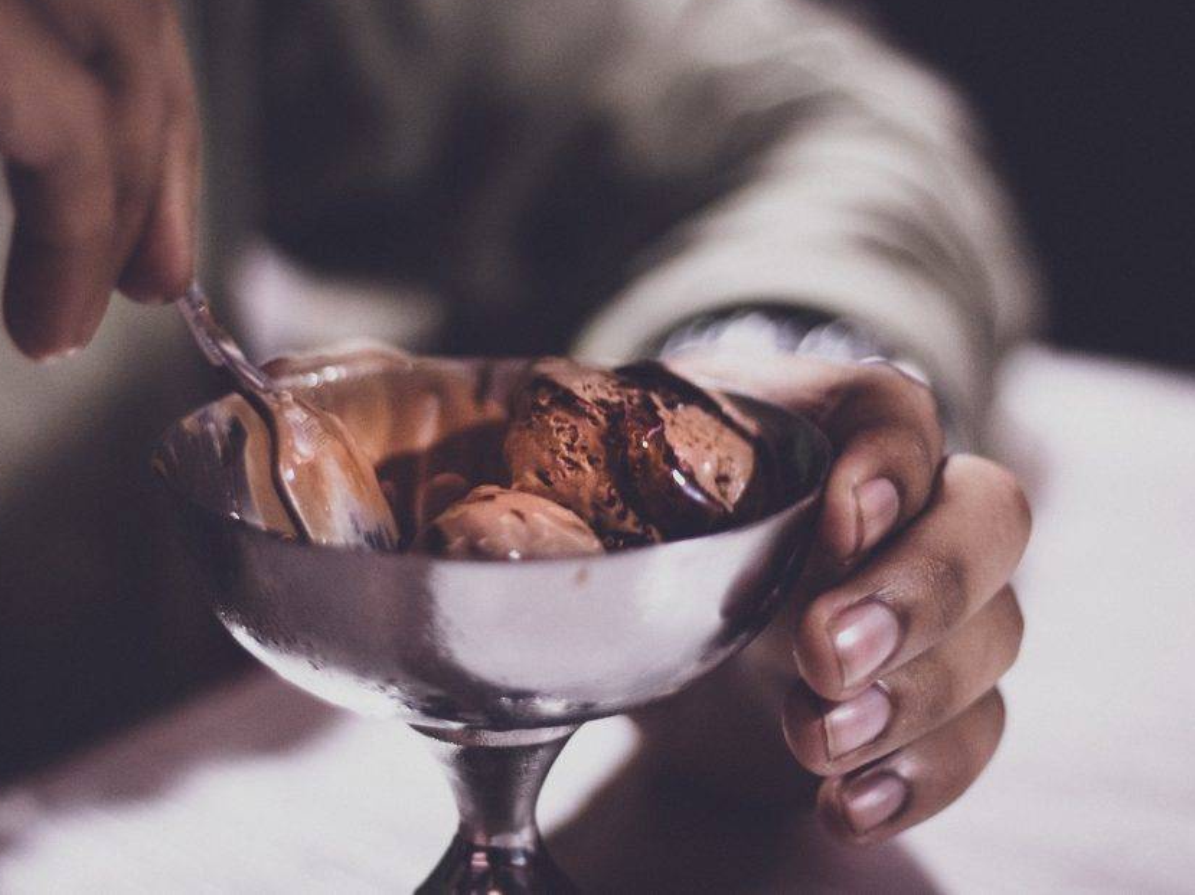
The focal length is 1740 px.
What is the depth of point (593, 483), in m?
0.291
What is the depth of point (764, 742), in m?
0.340
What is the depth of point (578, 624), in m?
0.236
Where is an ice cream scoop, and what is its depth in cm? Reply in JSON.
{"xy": [634, 453], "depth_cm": 29.0}
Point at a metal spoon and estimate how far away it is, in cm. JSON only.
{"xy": [303, 447], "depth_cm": 27.3}
